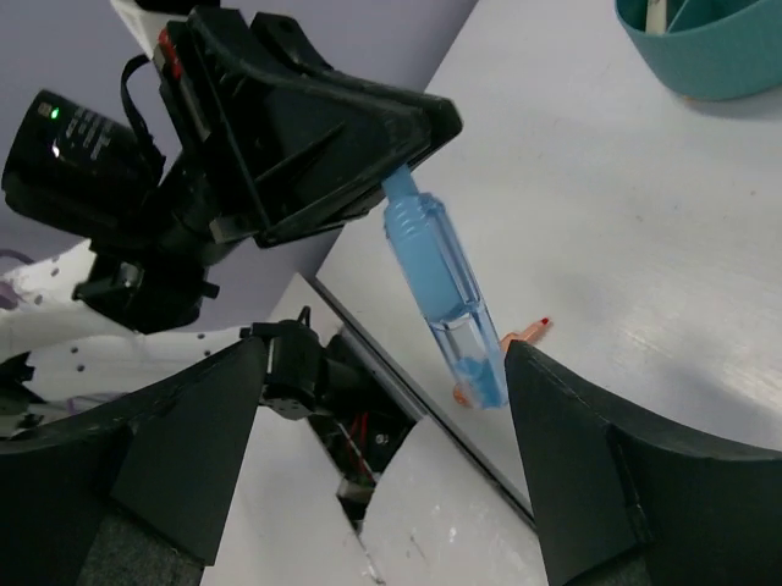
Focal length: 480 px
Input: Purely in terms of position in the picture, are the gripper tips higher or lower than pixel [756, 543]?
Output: higher
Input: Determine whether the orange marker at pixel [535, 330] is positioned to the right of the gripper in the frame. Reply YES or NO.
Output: YES
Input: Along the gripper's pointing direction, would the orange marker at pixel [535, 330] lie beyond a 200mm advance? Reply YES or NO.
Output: NO
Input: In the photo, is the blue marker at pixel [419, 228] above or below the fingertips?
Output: above
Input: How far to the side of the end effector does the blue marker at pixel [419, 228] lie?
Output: right by 1.2cm
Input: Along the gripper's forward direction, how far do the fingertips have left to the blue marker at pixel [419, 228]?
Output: 4.6cm
